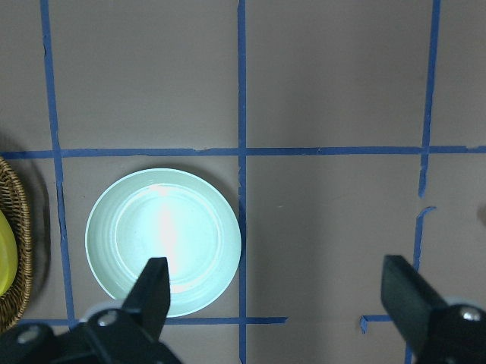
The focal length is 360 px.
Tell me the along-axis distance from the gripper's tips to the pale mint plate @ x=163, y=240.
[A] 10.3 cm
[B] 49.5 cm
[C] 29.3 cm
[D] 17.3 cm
C
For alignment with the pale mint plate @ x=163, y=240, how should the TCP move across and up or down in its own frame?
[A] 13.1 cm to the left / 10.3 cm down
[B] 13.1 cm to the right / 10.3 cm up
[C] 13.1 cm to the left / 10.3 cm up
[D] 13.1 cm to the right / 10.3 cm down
A
